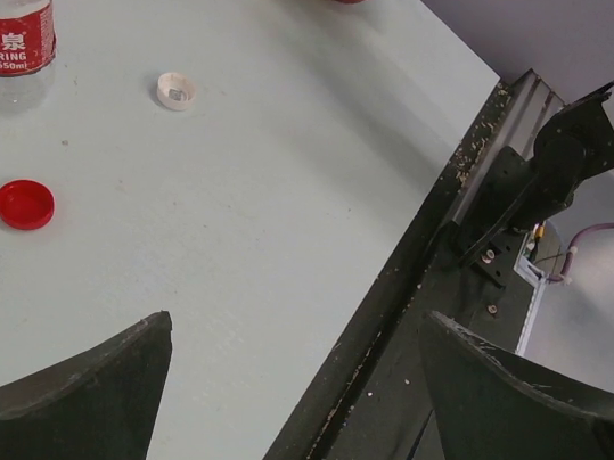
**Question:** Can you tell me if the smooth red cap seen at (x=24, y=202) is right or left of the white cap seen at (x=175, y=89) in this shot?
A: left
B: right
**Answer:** A

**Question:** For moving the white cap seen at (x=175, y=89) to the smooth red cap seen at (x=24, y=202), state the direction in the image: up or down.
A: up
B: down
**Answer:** B

